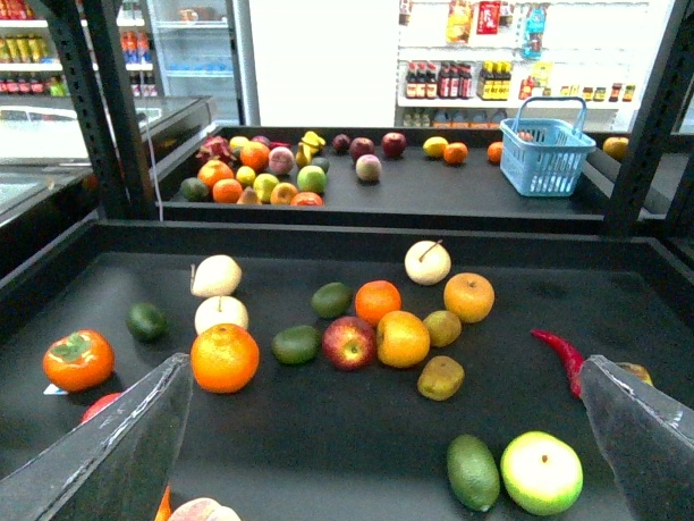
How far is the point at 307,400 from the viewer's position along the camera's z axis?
641 mm

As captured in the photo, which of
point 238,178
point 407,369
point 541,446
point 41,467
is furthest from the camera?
point 238,178

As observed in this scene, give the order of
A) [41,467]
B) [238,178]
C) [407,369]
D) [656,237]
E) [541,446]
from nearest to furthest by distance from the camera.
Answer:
[41,467], [541,446], [407,369], [656,237], [238,178]

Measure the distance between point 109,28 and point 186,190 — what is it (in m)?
0.483

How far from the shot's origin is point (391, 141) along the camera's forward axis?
164.6 cm

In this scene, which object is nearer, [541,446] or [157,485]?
[157,485]

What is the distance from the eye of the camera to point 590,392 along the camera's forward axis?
0.097 metres

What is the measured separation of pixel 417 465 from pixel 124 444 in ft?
1.791

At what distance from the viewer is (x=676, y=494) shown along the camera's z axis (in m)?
0.074

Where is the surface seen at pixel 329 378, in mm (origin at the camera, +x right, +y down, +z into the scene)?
(-26, 178, 676)

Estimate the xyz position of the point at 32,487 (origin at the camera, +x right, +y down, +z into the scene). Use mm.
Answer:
(-44, 31, 61)

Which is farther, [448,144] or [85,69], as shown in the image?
[448,144]

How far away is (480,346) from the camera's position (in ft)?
2.438

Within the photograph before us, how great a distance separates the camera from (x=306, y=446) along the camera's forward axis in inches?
22.76

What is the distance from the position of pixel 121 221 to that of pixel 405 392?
2.448ft

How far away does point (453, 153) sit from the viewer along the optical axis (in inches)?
62.66

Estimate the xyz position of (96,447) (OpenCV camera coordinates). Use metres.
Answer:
(-0.039, 0.029, 0.068)

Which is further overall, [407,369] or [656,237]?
[656,237]

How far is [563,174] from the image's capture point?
1.351m

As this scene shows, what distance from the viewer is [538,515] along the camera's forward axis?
491mm

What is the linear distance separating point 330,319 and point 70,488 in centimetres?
75.8

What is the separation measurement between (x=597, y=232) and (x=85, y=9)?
1.160 metres

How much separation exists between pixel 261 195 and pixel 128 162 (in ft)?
1.159
